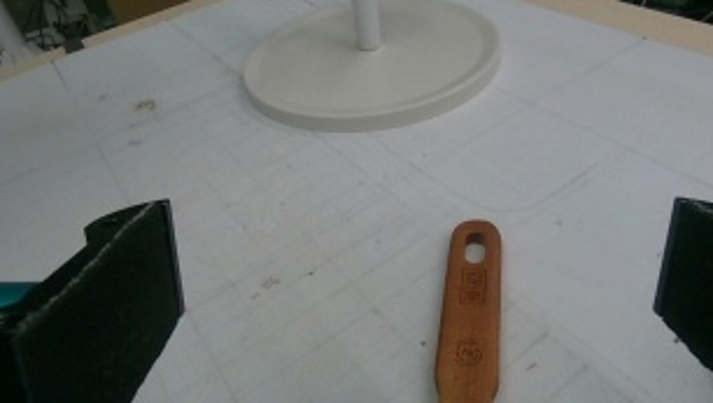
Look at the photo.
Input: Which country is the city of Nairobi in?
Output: Kenya
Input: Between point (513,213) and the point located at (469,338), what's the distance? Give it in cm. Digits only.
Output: 8.7
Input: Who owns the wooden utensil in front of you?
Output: I can't tell from the photo who owns it.
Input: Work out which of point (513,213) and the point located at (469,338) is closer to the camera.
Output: point located at (469,338)
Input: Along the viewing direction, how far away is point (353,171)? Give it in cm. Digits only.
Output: 31.3
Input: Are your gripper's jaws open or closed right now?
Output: They are open, with a wide gap between them.
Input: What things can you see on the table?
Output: A wooden handle and a round pale base with a post
